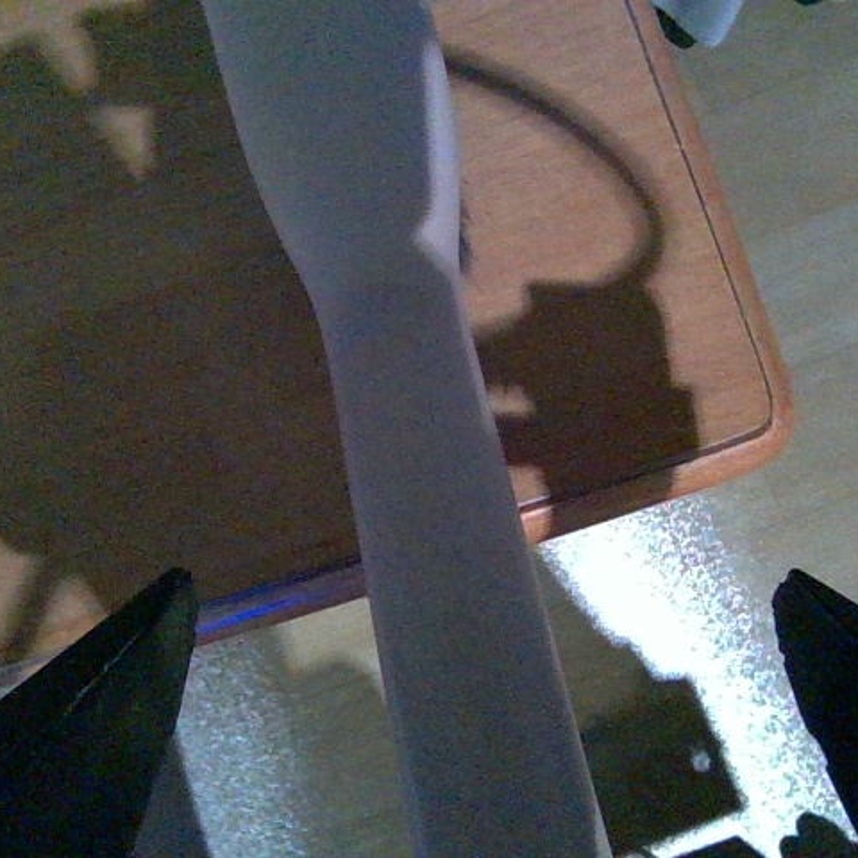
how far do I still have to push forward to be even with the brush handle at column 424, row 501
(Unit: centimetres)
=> 0.8 cm.
